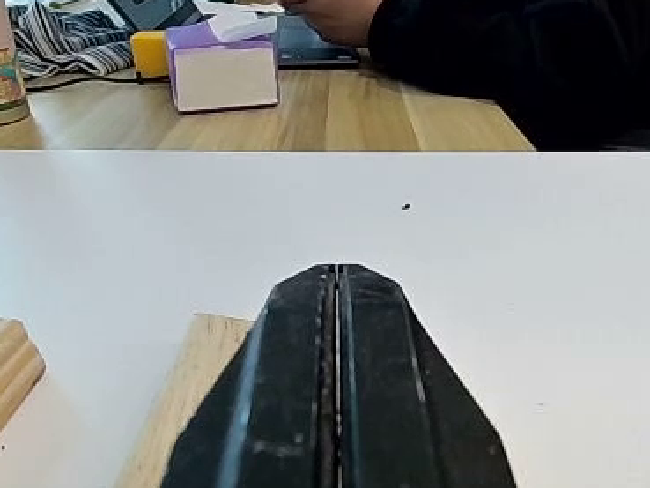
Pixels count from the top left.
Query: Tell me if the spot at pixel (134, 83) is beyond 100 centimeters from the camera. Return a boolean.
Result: false
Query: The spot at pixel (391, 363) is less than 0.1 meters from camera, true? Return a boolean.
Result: true
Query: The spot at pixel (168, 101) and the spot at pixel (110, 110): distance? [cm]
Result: That's roughly 5.6 centimeters.
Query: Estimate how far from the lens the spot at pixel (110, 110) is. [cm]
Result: Maybe 51.9 centimeters.
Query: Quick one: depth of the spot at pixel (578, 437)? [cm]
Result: It's about 18.1 centimeters away.
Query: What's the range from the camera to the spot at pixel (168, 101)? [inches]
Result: Roughly 21.4 inches from the viewpoint.
